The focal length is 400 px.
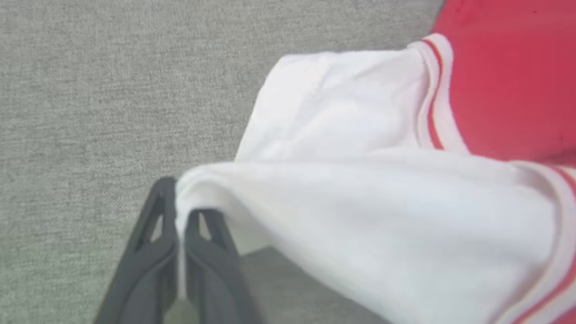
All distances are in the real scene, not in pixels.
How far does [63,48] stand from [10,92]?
0.097 feet

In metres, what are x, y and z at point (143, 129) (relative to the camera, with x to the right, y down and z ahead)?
(-0.053, -0.012, 0.142)

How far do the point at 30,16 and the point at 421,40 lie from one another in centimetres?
17.5

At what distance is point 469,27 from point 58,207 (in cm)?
19.4

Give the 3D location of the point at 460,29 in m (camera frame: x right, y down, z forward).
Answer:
(0.078, -0.061, 0.202)

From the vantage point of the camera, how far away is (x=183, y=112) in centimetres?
14.9

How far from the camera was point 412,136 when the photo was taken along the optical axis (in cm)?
15.3

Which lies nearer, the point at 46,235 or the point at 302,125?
the point at 46,235

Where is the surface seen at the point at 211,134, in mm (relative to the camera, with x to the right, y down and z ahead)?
(-28, -11, 148)

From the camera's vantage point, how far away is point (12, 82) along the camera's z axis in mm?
140

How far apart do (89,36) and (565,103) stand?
196mm

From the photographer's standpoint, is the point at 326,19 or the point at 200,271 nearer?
the point at 200,271

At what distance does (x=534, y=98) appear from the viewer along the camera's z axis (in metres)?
0.181

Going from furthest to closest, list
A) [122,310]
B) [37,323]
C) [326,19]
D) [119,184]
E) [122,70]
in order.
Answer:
[326,19]
[122,70]
[119,184]
[37,323]
[122,310]

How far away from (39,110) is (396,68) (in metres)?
0.140

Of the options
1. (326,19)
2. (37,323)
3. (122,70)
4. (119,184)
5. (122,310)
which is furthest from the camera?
(326,19)

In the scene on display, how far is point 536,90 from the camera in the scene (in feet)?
0.601

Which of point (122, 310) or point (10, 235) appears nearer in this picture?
point (122, 310)

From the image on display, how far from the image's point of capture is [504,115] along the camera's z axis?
0.569 ft

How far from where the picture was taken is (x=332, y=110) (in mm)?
149

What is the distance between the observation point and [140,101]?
14.8cm

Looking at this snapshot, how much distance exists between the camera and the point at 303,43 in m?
0.179

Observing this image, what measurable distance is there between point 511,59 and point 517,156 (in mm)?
53
